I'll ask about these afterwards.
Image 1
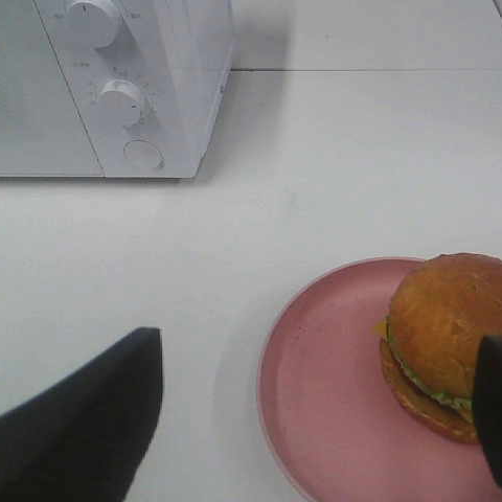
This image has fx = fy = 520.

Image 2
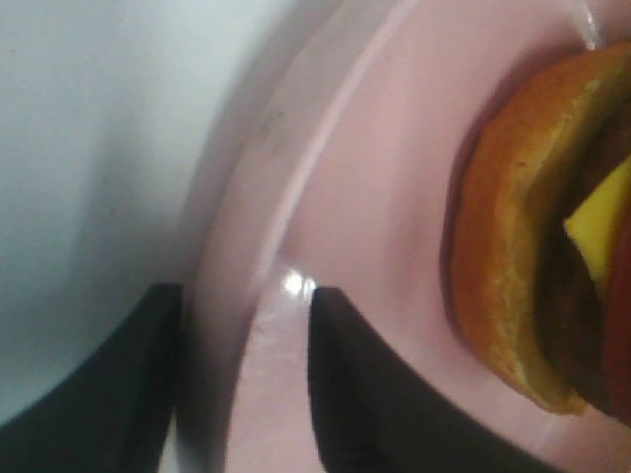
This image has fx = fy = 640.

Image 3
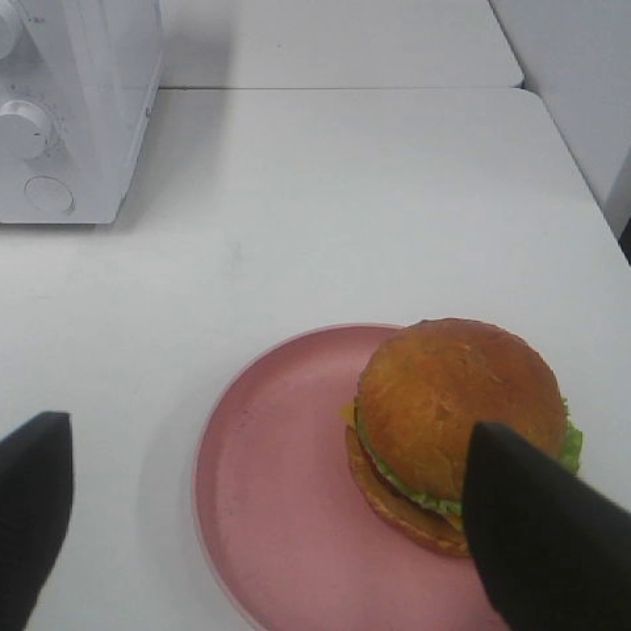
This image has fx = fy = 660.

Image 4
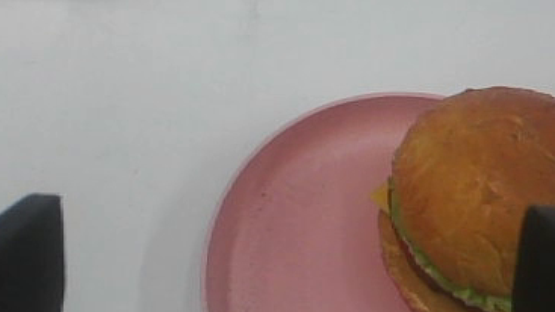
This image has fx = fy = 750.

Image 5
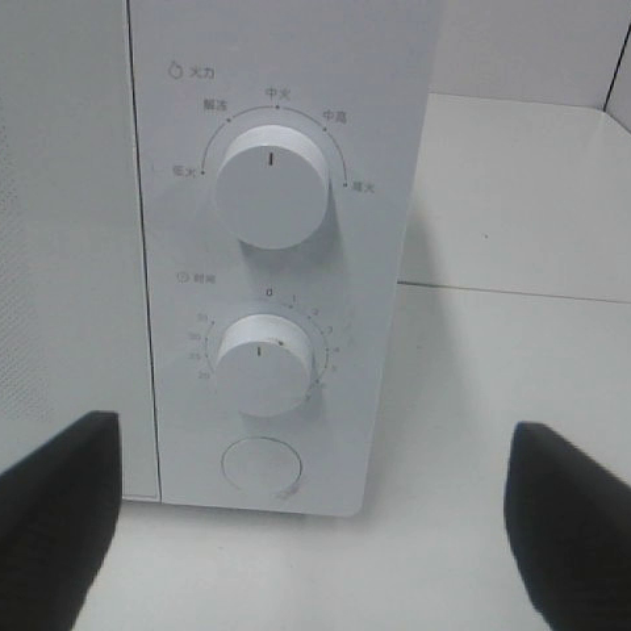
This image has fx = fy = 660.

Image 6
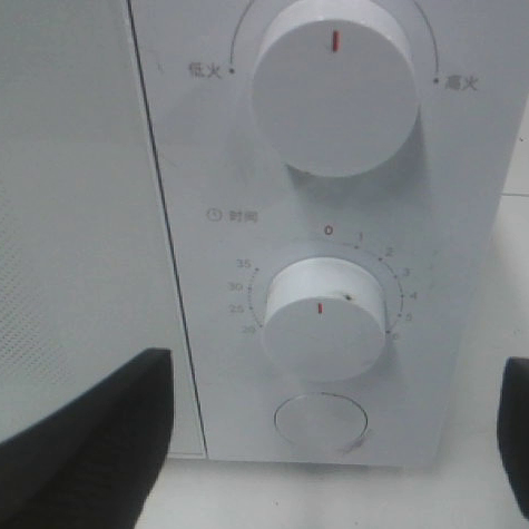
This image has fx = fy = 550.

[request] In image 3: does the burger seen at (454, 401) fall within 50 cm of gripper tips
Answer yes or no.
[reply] yes
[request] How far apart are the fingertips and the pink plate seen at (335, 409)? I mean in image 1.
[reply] From the fingertips, the distance to the pink plate seen at (335, 409) comes to 25.8 cm.
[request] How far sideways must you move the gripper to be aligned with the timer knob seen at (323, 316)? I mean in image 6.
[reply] The TCP must translate sideways to align with the timer knob seen at (323, 316), by 0.5 cm left.
